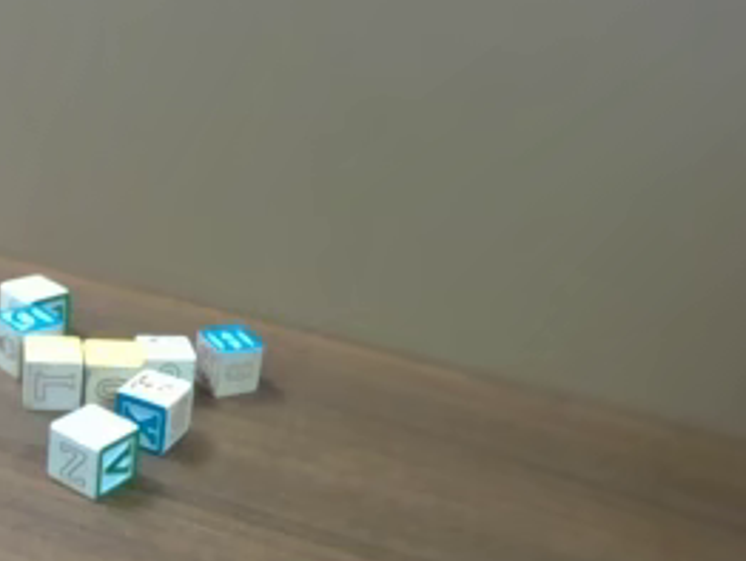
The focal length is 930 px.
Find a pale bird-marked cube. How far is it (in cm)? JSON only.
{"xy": [92, 445], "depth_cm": 42.0}
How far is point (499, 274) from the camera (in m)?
0.61
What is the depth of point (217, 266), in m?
0.65
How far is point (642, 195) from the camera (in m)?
0.57
